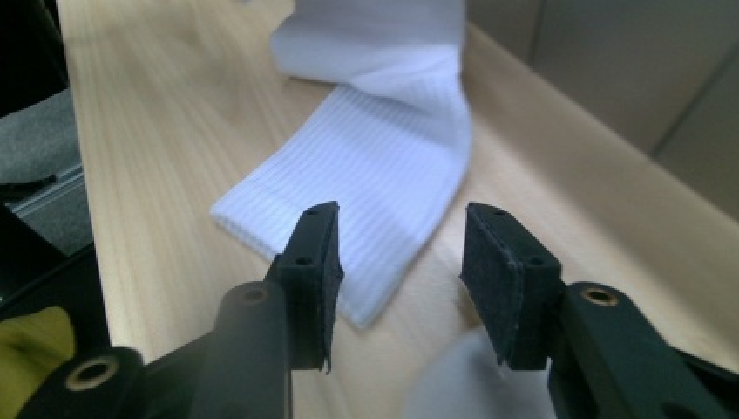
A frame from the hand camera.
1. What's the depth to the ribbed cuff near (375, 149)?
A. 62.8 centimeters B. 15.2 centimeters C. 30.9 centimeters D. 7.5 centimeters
B
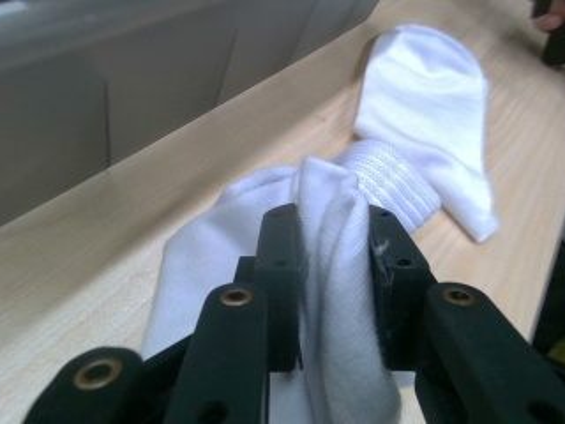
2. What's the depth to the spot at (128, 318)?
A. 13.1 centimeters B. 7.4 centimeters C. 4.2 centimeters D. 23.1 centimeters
A
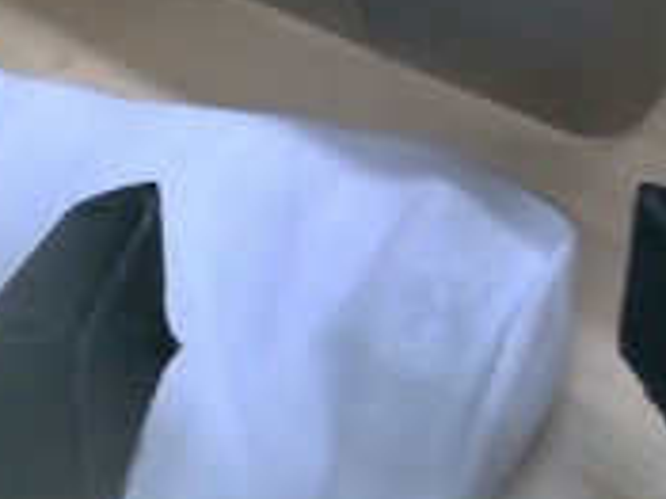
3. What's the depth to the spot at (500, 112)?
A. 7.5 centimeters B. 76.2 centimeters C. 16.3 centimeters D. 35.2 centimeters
C
